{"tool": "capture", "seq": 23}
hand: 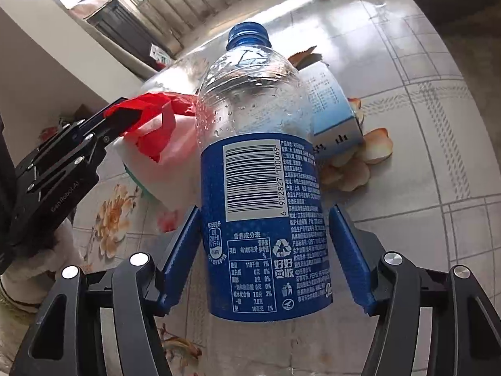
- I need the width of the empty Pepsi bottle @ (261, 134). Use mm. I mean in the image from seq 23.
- 51 millimeters
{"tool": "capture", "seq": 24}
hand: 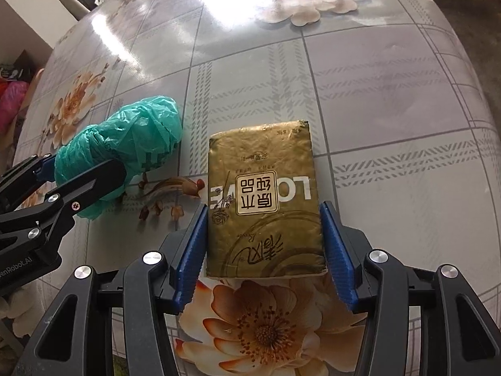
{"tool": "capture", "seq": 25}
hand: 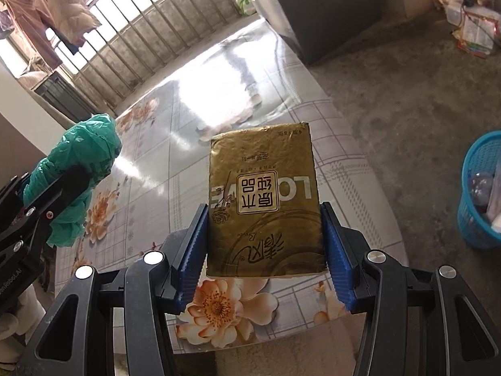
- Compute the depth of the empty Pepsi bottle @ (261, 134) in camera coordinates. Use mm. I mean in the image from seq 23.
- 102 millimeters
